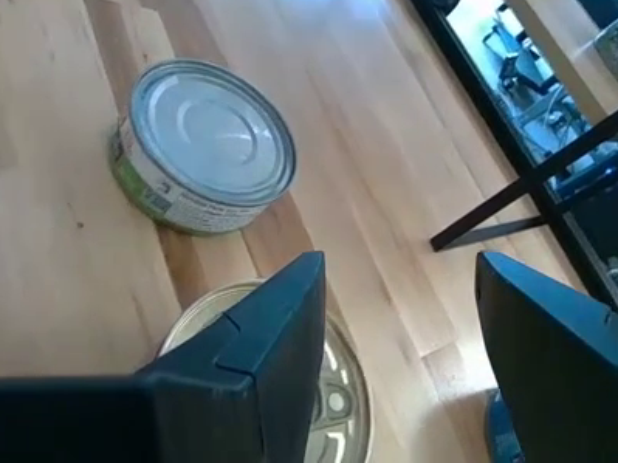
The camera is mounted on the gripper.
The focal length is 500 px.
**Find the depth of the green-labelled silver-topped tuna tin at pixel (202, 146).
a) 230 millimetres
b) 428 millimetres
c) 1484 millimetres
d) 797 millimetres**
a) 230 millimetres

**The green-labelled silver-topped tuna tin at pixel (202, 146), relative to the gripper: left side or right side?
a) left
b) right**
a) left

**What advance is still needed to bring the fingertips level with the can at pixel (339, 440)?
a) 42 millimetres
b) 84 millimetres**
a) 42 millimetres

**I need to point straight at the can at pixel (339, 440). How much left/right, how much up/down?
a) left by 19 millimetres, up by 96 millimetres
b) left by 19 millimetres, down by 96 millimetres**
b) left by 19 millimetres, down by 96 millimetres

